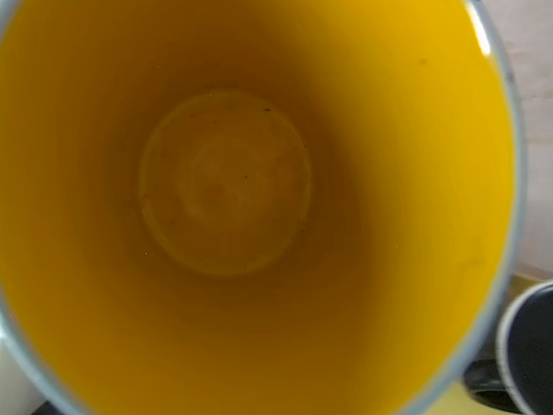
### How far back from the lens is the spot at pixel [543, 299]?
I'd estimate 23.6 cm.

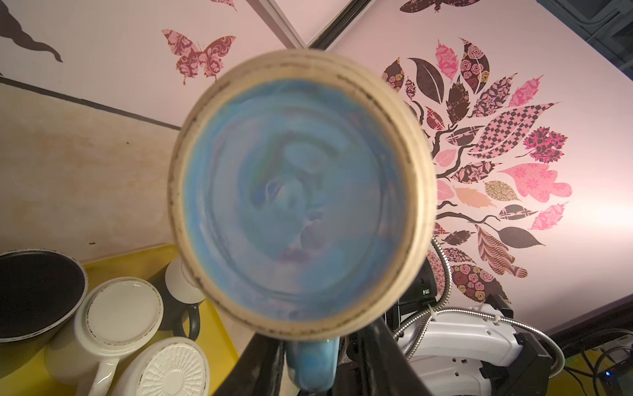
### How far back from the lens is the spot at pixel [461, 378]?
I'd estimate 33.5 cm.

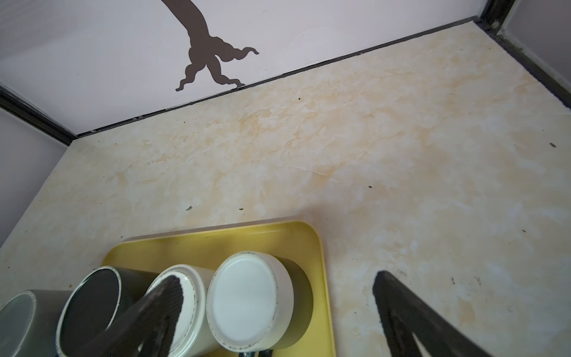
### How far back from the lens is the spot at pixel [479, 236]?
I'd estimate 22.3 cm.

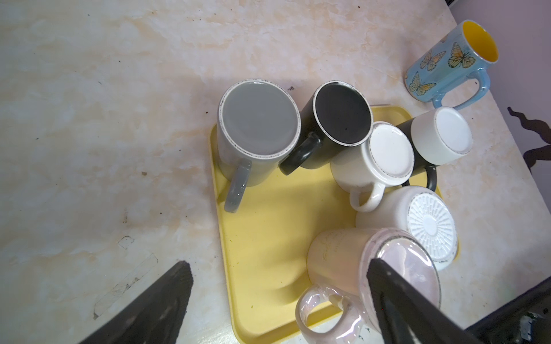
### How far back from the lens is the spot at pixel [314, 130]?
I'd estimate 21.6 cm.

